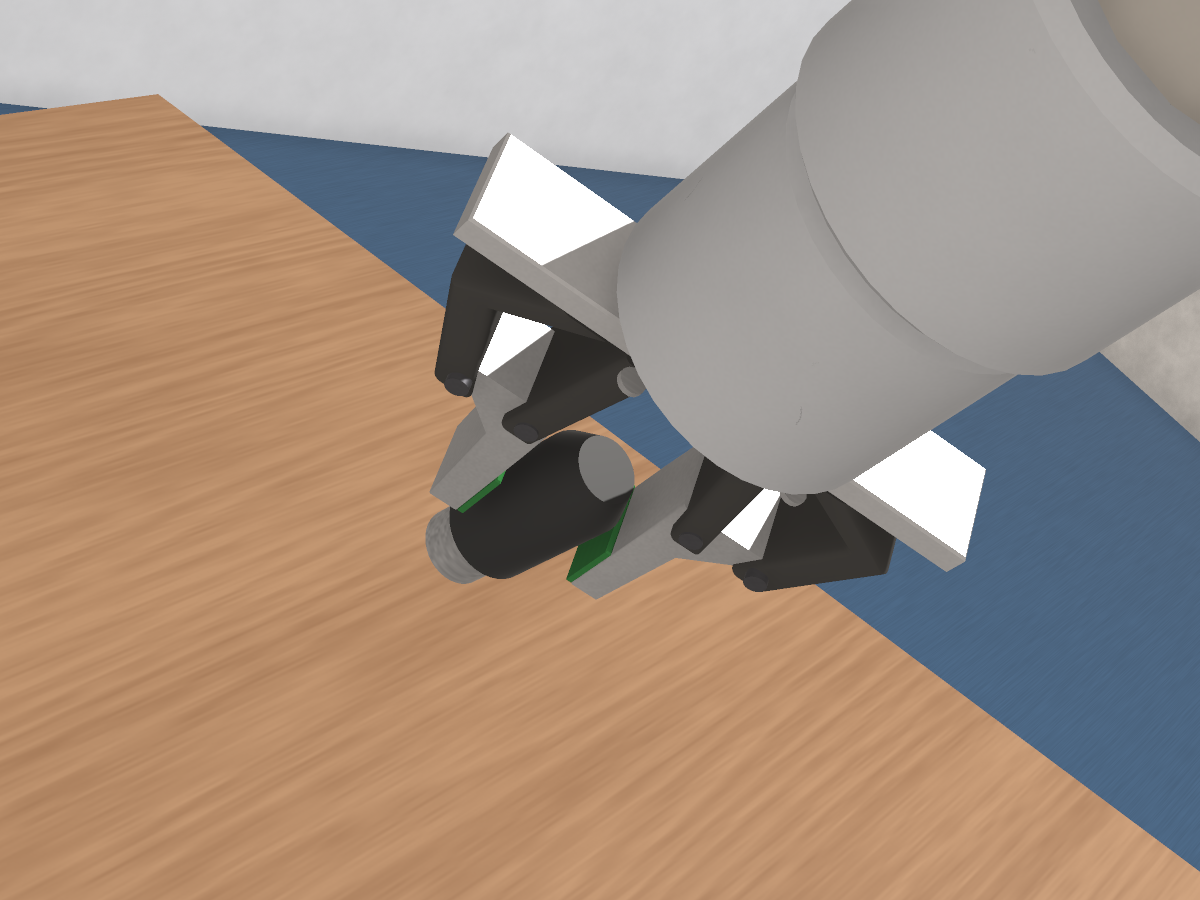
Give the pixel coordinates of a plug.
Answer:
(535, 509)

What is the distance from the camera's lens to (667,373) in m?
0.359

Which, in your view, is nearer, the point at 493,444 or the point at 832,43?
the point at 832,43

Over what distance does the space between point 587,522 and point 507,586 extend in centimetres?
21.3

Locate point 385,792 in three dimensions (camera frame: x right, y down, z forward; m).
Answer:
(-0.051, 0.081, 0.534)

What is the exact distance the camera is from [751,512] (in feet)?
1.368

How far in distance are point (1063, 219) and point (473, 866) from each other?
27.5cm

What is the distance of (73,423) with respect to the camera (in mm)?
607

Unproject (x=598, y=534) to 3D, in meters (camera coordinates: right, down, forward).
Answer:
(0.000, 0.016, 0.424)

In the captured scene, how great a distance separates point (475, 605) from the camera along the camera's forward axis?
615 millimetres

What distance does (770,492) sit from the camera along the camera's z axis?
42.2 cm

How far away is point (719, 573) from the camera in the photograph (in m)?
0.685

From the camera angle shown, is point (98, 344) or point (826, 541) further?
point (98, 344)

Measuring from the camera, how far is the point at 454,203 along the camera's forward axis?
2775 millimetres

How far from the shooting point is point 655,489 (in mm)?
426

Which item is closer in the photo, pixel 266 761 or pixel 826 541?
pixel 826 541

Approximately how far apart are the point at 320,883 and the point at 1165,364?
9.339 feet
